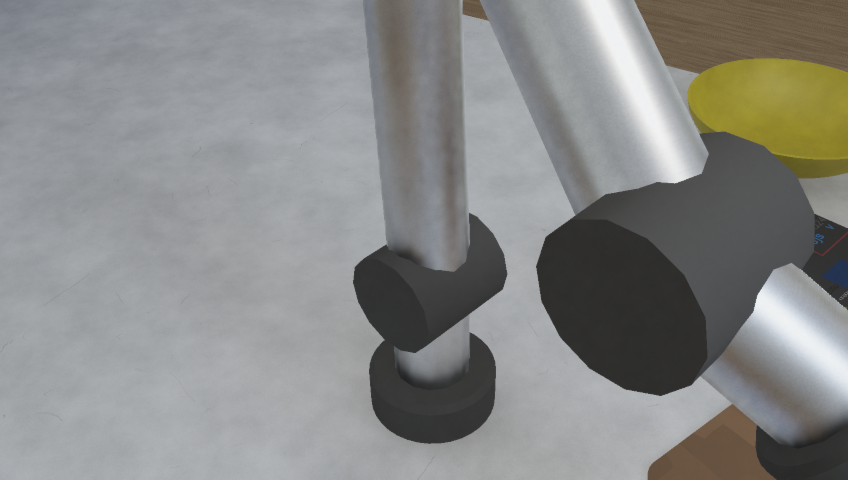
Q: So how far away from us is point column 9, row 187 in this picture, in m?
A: 0.824 m.
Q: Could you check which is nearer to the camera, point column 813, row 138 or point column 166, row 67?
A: Point column 813, row 138.
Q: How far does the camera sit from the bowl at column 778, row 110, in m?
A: 0.886 m.
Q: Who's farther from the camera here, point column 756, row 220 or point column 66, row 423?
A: Point column 66, row 423.
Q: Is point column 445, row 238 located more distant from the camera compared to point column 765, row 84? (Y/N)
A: N.
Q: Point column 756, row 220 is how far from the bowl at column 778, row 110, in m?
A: 0.670 m.
